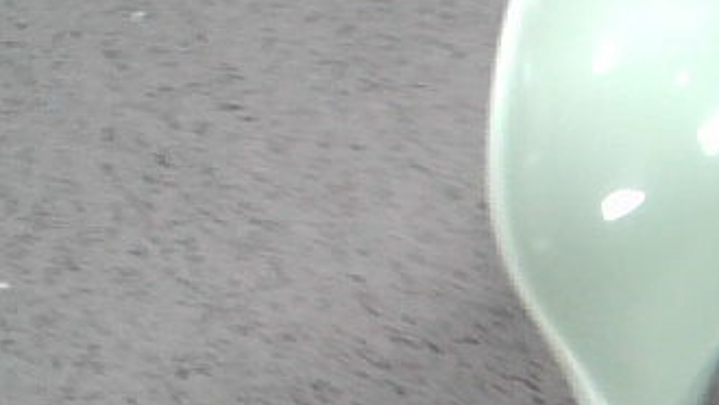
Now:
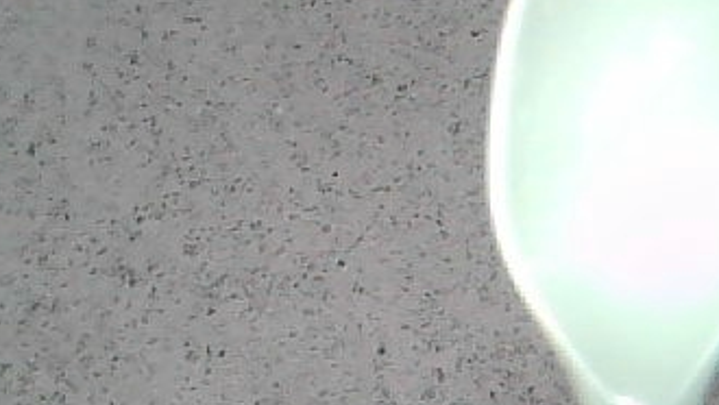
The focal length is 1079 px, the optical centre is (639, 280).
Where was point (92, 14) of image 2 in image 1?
[102, 85]
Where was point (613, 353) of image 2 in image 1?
moved
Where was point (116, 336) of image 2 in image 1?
out of view
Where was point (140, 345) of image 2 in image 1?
out of view
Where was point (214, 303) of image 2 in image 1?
out of view
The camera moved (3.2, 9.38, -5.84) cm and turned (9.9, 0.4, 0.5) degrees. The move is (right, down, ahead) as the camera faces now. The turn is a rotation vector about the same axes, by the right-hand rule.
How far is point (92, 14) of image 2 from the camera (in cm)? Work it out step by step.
In image 1: (102, 85)
Lens distortion: small
Without the rotation = (102, 85) rotated by (-9.9, -0.4, -0.5) degrees = (100, 278)
Parallax in y = 278 - 14 = 264 px
Pixels from centre = 278 - 280 = -2 px
Depth = (focal length · move down - pixels from centre · move ahead) / parallax = (1079 · 9.38 - (-2) · (-5.84)) / 264 = (10121.02 - 11.68) / 264 = 10109.34 / 264 = 38.3 cm
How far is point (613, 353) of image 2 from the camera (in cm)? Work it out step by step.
In image 1: it moved, so can't triangulate
Depth ≈ 11.9 cm
